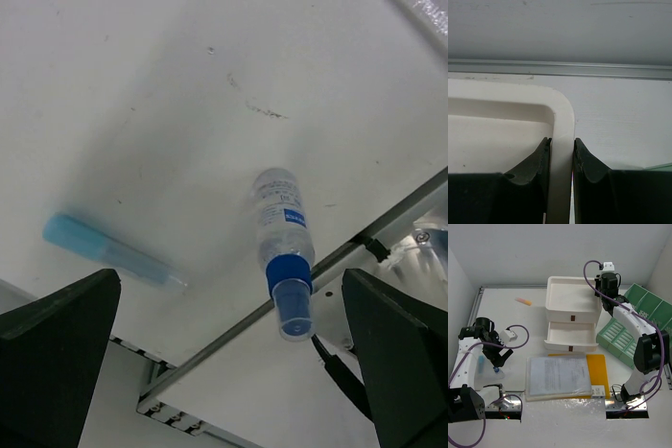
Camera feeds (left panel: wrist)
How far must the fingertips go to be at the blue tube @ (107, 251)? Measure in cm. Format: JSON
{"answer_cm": 17.3}
